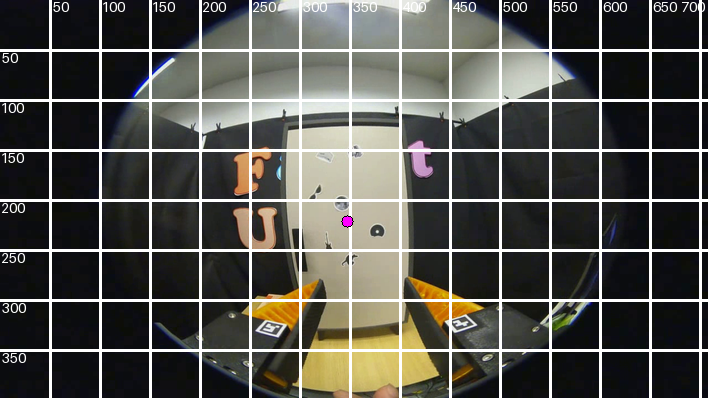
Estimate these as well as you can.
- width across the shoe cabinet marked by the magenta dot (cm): 32.0
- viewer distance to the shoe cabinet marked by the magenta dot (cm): 44.0
